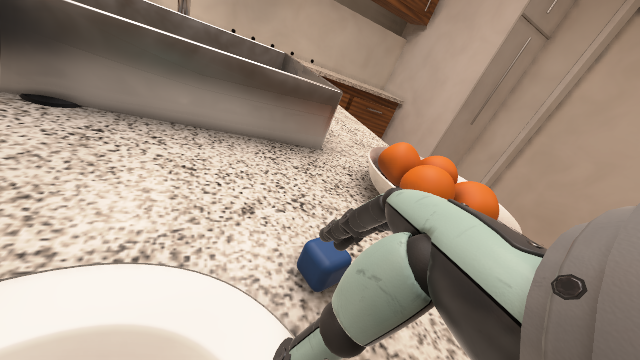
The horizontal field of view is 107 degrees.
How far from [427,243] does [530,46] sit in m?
3.269

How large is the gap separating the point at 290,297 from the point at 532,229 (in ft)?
10.239

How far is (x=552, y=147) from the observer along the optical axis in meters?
2.336

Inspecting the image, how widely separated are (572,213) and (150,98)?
3163 millimetres

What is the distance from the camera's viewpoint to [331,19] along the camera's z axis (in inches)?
107.36

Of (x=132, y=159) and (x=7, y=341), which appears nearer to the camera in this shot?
(x=7, y=341)

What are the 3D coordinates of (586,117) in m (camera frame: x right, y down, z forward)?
(2.410, -0.565, 2.152)

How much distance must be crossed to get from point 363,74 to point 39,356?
3.553m

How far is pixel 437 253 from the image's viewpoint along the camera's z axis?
0.066 metres

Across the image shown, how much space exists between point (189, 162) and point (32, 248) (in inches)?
6.61

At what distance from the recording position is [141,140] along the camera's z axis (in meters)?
0.320

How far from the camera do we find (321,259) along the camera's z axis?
20.5 cm

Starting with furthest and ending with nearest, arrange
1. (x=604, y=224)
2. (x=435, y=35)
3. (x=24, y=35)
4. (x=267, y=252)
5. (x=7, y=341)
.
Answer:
(x=435, y=35)
(x=24, y=35)
(x=267, y=252)
(x=7, y=341)
(x=604, y=224)

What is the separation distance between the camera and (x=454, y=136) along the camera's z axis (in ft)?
8.725

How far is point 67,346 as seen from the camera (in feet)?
0.411

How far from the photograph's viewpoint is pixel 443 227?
2.78 inches

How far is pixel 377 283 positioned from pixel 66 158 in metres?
0.335

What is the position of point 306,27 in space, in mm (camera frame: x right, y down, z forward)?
(-152, -1720, 2685)

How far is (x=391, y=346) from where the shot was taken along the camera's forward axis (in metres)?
0.200

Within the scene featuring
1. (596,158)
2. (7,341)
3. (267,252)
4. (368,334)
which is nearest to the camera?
(368,334)

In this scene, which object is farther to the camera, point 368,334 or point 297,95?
point 297,95

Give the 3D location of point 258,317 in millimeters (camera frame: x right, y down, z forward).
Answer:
(-43, 95, 165)

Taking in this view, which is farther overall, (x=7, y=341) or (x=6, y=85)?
(x=6, y=85)
